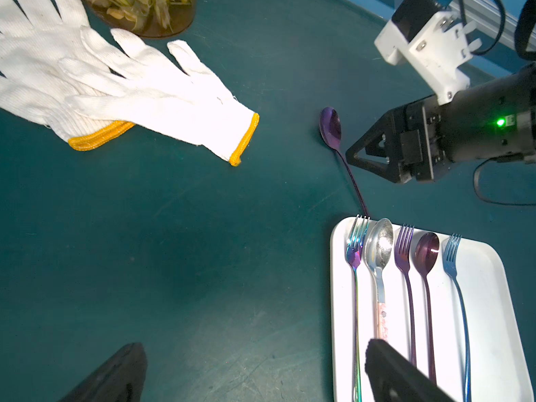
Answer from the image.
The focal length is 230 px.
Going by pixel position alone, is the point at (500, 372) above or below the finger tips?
below

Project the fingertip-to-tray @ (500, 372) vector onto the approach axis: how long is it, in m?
0.114

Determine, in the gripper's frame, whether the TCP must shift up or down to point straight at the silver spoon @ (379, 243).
down

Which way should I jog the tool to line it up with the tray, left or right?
right

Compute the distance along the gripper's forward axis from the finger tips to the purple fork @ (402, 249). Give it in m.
0.183

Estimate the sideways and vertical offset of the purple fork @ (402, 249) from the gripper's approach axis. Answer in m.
0.191 right; 0.096 down

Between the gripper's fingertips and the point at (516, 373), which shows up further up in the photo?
the gripper's fingertips

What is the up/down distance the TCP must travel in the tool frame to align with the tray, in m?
0.232 down

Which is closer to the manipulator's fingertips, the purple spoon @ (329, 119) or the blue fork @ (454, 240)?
purple spoon

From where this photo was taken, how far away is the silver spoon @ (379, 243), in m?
0.276

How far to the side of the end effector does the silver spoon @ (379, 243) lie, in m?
0.148 right

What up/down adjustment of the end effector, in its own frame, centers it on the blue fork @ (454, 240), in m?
0.106 down

